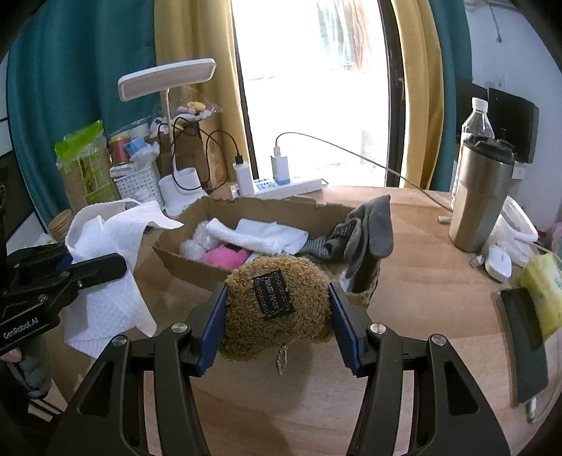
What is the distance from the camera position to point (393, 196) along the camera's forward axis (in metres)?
0.40

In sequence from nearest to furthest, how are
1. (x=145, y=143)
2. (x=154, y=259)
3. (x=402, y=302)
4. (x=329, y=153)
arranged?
(x=402, y=302) → (x=154, y=259) → (x=145, y=143) → (x=329, y=153)

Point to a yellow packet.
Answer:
(544, 291)

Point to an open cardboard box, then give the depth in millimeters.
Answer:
[267,207], 298 millimeters

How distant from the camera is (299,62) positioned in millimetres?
1353

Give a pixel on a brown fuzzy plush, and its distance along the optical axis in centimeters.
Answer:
[274, 305], 10.5 centimeters

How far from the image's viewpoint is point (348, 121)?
158.3 centimetres

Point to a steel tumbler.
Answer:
[481, 200]

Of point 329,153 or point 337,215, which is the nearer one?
point 337,215

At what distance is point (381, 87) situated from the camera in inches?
47.89

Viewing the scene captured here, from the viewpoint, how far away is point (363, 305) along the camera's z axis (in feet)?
0.52

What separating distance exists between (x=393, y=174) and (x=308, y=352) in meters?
1.24

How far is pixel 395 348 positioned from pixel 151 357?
0.304ft

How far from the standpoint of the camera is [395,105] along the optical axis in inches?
34.99

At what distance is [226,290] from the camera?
11.1 centimetres

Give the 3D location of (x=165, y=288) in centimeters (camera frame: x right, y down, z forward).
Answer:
(-16.1, 8.4, 27.2)

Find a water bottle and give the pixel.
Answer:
[474, 123]

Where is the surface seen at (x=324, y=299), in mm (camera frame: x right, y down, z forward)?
(24, 36, 106)

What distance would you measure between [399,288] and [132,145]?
0.54 meters

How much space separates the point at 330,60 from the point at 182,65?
1.53m

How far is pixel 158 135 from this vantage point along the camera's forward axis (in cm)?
41.6

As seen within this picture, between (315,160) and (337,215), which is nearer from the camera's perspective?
(337,215)
